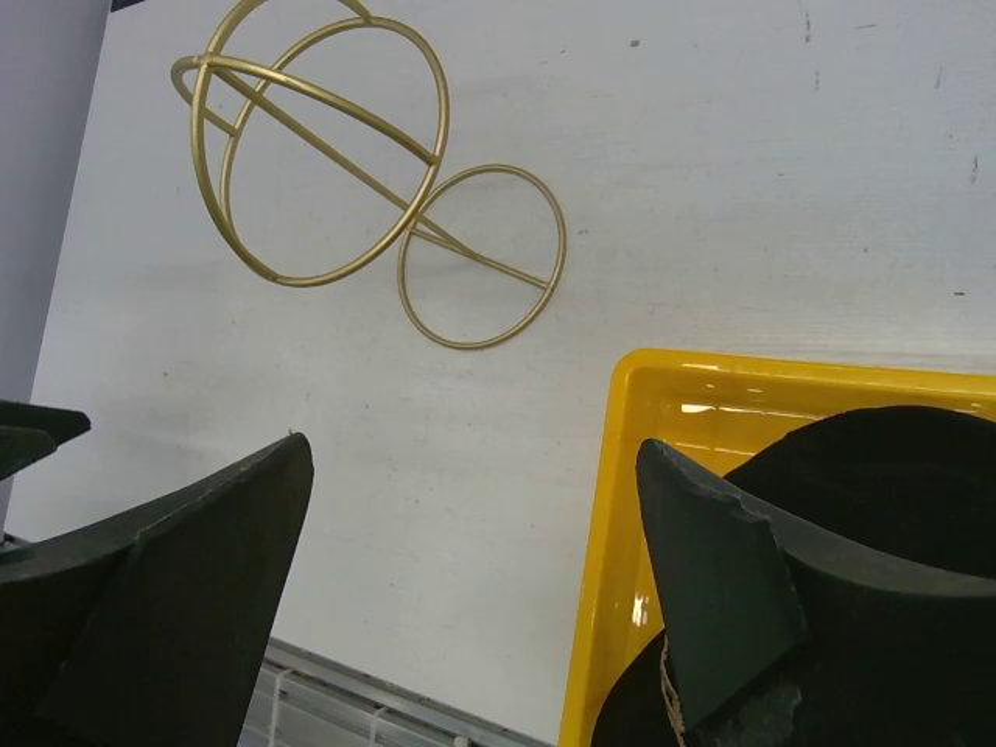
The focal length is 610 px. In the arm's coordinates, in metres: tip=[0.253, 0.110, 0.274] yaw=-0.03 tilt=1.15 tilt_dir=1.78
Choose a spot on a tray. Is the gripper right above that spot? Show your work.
Tray: at (623, 515)
Spot straight below the gripper: (684, 486)
Error right in the image ~ -0.026 m
Error up in the image ~ -0.018 m
Image right, in the arm's axes = (cos(yaw), sin(yaw)) = (cos(-0.03), sin(-0.03)) = (1.000, -0.030)
Image up, in the arm's axes = (-sin(yaw), cos(yaw)) = (0.030, 1.000)
Move = error right * image right + error up * image up = -0.026 * (1.000, -0.030) + (-0.018) * (0.030, 1.000) = (-0.027, -0.017) m
Target = tip + move = (0.253, 0.110) + (-0.027, -0.017) = (0.226, 0.093) m
Length of the move = sqrt((-0.027)**2 + (-0.017)**2) = 0.032 m
Lined up (within 0.02 m)? 0.032 >= 0.02, so no
